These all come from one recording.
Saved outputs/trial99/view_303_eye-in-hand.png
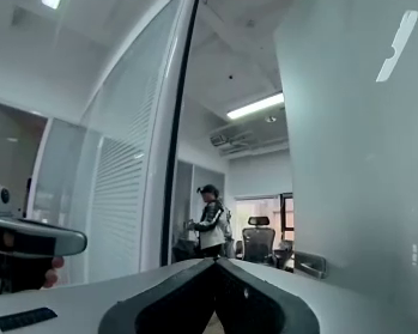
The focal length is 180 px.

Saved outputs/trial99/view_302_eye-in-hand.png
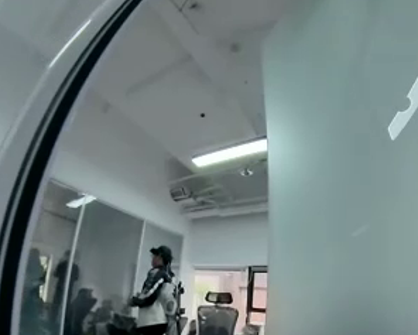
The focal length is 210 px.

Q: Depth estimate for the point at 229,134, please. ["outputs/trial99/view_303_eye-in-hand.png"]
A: 3.83 metres
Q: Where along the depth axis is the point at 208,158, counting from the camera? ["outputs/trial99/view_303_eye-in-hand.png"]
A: 4.01 metres
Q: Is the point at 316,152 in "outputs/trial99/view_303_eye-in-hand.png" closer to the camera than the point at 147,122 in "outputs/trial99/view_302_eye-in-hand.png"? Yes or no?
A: yes
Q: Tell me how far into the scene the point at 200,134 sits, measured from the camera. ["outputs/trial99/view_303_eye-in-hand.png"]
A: 3.90 metres
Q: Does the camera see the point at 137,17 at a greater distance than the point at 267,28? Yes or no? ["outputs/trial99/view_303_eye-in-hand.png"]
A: no
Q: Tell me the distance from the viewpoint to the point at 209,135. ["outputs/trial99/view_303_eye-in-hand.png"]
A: 3.98 metres
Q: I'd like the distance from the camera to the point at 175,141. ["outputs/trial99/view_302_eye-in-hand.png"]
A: 3.29 metres
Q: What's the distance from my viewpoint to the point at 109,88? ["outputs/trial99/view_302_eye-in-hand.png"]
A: 2.60 metres
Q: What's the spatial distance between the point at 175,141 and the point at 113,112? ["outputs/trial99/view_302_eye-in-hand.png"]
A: 1.04 metres
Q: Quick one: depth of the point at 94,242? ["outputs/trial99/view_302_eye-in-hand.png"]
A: 2.41 metres
